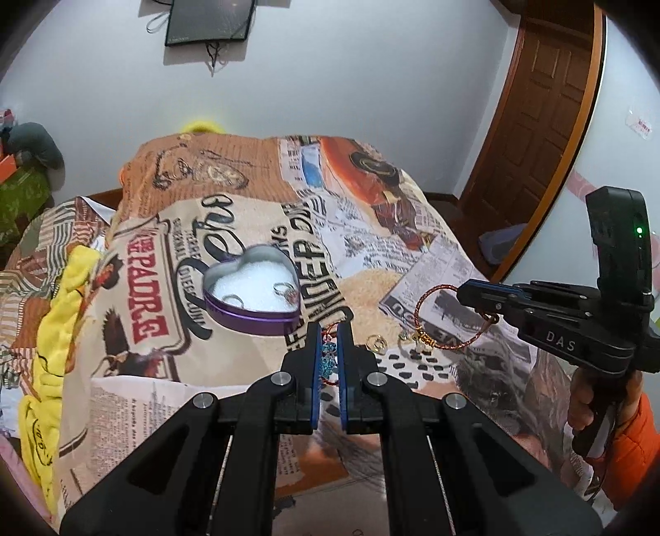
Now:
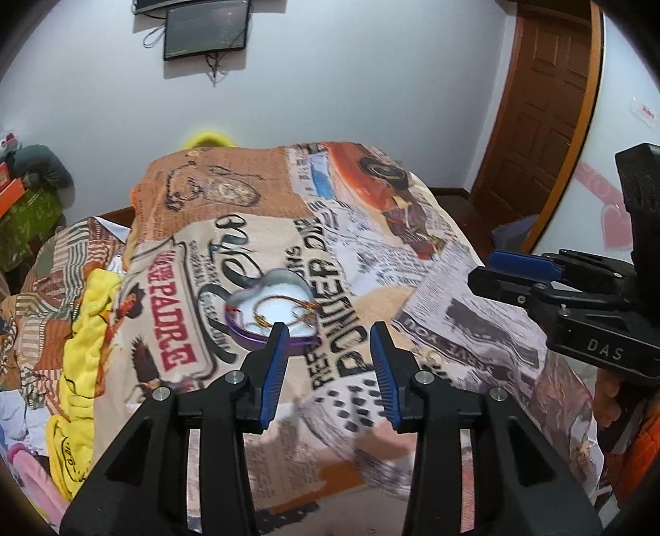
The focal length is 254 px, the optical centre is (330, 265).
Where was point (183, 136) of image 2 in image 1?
[178, 123]
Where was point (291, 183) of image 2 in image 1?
[280, 171]
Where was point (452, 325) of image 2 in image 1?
[442, 314]
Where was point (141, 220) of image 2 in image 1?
[128, 199]
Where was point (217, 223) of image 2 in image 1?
[203, 202]
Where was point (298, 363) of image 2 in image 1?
[277, 344]
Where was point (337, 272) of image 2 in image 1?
[323, 255]
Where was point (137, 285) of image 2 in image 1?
[116, 256]
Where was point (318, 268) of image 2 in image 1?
[303, 249]
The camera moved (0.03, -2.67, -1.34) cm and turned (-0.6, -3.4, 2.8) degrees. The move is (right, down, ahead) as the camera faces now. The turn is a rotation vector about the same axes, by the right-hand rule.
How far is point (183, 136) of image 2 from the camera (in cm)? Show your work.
In image 1: (178, 123)
Lens distortion: too large to triangulate
Estimated depth: about 102.1 cm
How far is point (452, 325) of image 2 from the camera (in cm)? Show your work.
In image 1: (442, 314)
Lens distortion: too large to triangulate
Estimated depth: about 28.9 cm
